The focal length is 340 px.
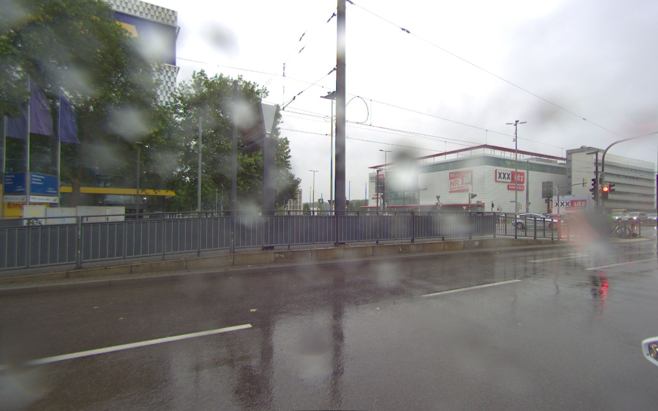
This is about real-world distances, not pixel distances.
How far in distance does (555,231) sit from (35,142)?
136ft

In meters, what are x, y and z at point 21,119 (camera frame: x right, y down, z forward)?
(-24.16, -6.64, 26.25)

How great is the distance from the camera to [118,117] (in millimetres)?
28945

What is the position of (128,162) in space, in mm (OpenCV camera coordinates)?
(-21523, -4639, 35757)

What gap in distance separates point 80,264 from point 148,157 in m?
27.7

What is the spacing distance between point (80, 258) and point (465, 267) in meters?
11.2

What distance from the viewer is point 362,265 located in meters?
9.13

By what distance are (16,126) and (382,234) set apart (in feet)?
103

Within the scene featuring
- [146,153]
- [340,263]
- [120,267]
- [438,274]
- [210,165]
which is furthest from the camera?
[210,165]

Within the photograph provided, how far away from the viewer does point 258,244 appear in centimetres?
821

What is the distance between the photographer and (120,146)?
30.2 metres

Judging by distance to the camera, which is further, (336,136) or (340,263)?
(336,136)

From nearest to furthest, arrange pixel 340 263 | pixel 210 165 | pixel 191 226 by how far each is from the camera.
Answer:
pixel 191 226 → pixel 340 263 → pixel 210 165

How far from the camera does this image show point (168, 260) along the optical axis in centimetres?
696

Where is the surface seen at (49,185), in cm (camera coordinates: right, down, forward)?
(-2218, -170, 2650)

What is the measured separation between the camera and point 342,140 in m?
9.79

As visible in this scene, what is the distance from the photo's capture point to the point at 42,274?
19.4 ft

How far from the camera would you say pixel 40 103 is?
24788 mm

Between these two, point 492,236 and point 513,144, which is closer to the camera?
point 492,236

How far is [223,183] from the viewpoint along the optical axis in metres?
40.2

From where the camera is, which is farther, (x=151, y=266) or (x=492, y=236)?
(x=492, y=236)

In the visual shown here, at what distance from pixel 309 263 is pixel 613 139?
21.3 metres

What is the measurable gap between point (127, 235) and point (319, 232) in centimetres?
442
